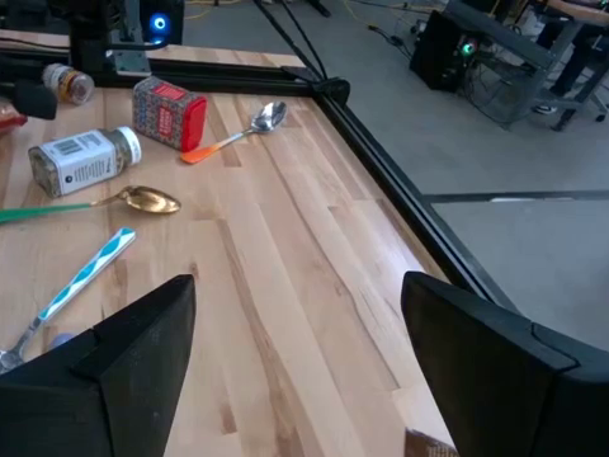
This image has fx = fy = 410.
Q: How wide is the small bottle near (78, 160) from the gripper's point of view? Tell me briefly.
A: roughly 53mm
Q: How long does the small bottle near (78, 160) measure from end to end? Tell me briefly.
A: It's about 113mm long.
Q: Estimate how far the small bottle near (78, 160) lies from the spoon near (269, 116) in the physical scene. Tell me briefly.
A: approx 282mm
